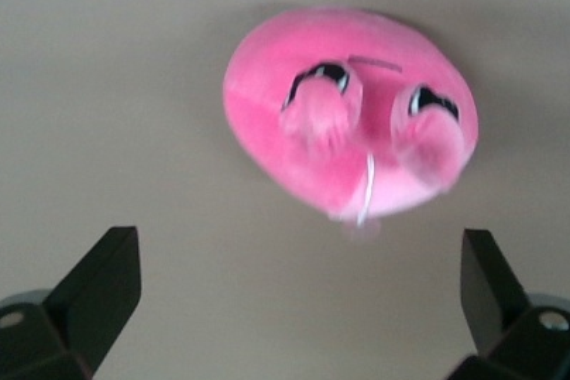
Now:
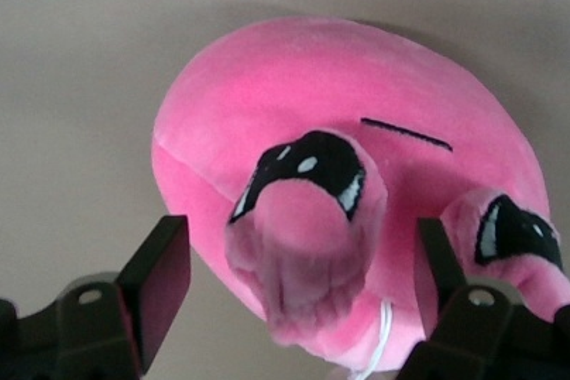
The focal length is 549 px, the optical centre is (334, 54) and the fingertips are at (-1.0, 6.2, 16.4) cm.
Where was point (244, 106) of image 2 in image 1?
[282, 57]
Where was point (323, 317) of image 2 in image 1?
[332, 143]
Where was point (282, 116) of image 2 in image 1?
[304, 60]
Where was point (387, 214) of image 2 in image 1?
[364, 102]
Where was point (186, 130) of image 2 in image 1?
[248, 77]
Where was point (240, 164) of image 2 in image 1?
[283, 87]
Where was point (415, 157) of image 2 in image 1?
[380, 76]
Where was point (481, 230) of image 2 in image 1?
[411, 100]
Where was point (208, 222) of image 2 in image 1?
[267, 125]
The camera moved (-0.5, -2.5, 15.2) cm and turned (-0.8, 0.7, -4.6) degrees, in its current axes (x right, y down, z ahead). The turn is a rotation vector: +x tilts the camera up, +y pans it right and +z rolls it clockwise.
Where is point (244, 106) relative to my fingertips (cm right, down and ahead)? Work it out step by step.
Match in image 1: (282, 57)
Lens distortion: small
Corrected for the turn = (282, 57) rotated by (0.8, -0.7, 4.6) degrees = (275, 45)
Parallax in y = 45 - 106 = -61 px
Pixels from centre = 45 - 54 = -9 px
Depth = (focal length * move down - pixels from centre * move ahead) / parallax = (549 * (-2.5) - (-9) * 15.2) / (-61) = (-1372.5 - (-136.8)) / (-61) = -1235.7 / (-61) = 20.3 cm
Right of the camera = (x - centre x) * depth / focal length = (244 - 334) * 20.3 / 549 = -3.3 cm
Down from the camera = (y - centre y) * depth / focal length = (106 - 54) * 20.3 / 549 = 1.9 cm
Offset = (right, down, depth) - fingertips = (-3.3, 1.9, 20.3) - (-1.0, 6.2, 16.4) = (-2.3, -4.3, 3.9) cm
Is that point where the fingertips would close? no
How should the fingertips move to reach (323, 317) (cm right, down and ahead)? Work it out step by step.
Match in image 1: (332, 143)
Lens distortion: small
Corrected for the turn = (332, 143) rotated by (0.8, -0.7, 4.6) degrees = (318, 134)
Parallax in y = 134 - 317 = -183 px
Pixels from centre = 134 - 54 = 80 px
Depth = (focal length * move down - pixels from centre * move ahead) / parallax = (549 * (-2.5) - 80 * 15.2) / (-183) = (-1372.5 - 1216) / (-183) = -2588.5 / (-183) = 14.1 cm
Right of the camera = (x - centre x) * depth / focal length = (323 - 334) * 14.1 / 549 = -0.3 cm
Down from the camera = (y - centre y) * depth / focal length = (317 - 54) * 14.1 / 549 = 6.8 cm
Offset = (right, down, depth) - fingertips = (-0.3, 6.8, 14.1) - (-1.0, 6.2, 16.4) = (0.7, 0.6, -2.3) cm
Is that point where the fingertips would close? yes
